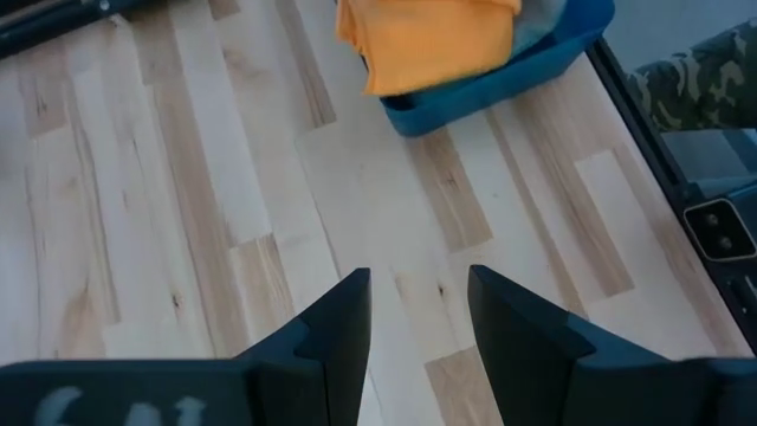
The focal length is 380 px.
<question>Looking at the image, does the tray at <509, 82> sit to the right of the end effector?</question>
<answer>Yes</answer>
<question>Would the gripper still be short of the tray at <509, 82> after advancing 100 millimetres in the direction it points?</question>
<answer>Yes</answer>
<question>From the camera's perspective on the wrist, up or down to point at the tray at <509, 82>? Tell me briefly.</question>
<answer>Direction: up.</answer>
